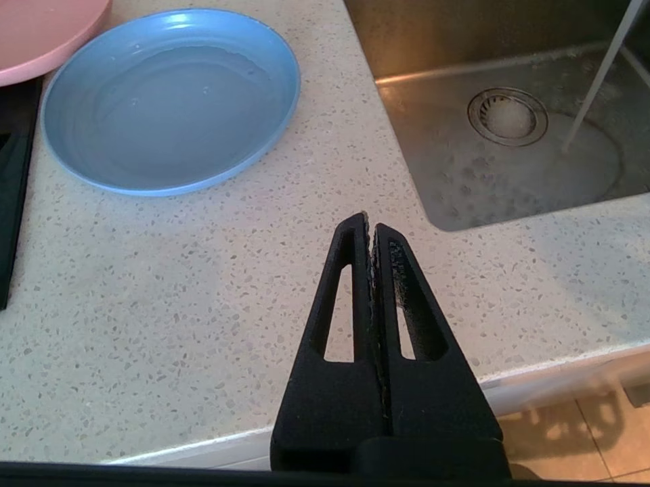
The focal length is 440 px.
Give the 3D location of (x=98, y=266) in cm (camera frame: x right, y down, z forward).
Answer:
(-15.9, 1.6, 30.6)

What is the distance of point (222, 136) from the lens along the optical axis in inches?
14.10

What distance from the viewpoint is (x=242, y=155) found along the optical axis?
0.341 meters

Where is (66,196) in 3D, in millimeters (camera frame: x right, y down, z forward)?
(-199, -36, 334)

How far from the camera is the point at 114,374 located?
267 mm

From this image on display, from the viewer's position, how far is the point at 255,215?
1.056 feet

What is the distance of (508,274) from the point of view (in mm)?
290

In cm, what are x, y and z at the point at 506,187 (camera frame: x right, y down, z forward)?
(23.3, -7.3, 55.9)

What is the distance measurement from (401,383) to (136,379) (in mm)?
232

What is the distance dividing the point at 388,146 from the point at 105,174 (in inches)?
8.59

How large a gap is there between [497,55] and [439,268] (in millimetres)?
519

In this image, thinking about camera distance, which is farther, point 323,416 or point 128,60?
point 128,60

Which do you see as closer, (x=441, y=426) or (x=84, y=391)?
(x=441, y=426)

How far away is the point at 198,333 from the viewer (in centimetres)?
27.8

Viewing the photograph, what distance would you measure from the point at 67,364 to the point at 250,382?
11.9 cm

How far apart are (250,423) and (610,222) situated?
0.277 m

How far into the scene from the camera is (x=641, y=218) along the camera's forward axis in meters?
0.307

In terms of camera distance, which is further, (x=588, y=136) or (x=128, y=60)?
(x=588, y=136)

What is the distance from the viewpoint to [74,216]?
1.069ft

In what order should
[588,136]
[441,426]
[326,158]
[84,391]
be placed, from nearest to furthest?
[441,426] → [84,391] → [326,158] → [588,136]

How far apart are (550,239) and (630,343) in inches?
3.16

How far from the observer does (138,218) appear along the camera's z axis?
0.324 meters

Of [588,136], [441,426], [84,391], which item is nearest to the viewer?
[441,426]
